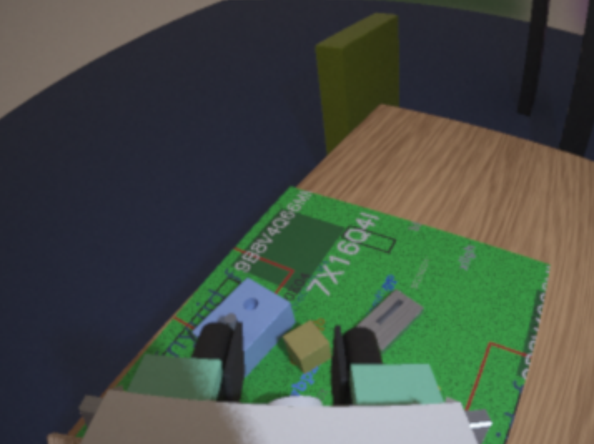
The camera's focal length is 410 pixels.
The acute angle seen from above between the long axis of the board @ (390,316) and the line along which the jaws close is 43°.
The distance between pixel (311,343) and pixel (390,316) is 0.08 m.
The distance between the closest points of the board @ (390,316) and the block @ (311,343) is 0.03 m.
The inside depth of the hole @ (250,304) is 0.01 m.
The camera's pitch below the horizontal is 42°.
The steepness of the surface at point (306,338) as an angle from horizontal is 0°.
